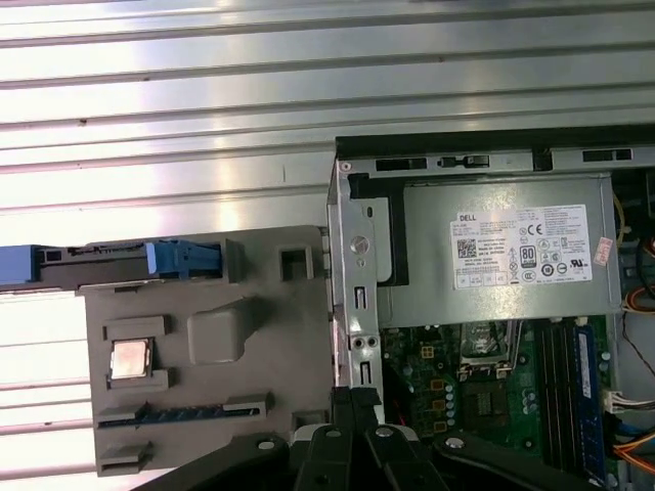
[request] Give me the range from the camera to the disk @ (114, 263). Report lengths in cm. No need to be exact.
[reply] about 22 cm
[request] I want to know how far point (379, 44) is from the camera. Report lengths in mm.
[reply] about 389 mm
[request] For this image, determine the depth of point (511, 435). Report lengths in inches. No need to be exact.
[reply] about 14 in
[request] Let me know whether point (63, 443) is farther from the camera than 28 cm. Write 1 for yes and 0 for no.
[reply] 1
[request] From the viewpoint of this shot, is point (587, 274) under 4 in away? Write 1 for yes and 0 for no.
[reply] 0
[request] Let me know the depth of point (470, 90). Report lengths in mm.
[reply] about 390 mm
